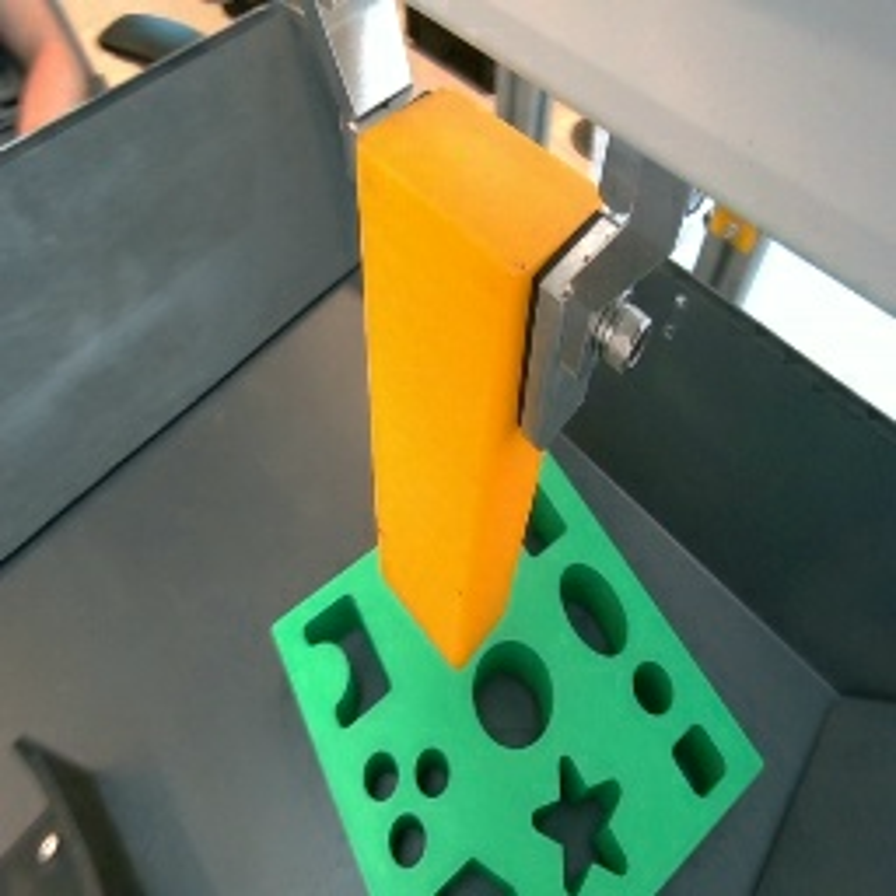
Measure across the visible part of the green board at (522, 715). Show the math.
True size ~ 23.2 cm
Edges: (347, 832), (664, 621)
Apparent size = sqrt((664 - 347)**2 + (832 - 621)**2) = 381 px
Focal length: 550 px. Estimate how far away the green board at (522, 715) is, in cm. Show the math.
Distance = focal length * true size / apparent size = 550 * 23.2 / 381 = 33.5 cm
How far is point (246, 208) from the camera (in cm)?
56.1
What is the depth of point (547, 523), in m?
0.44
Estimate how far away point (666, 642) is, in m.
0.37
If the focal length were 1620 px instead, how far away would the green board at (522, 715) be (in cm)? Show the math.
Distance = focal length * true size / apparent size = 1620 * 23.2 / 381 = 98.6 cm
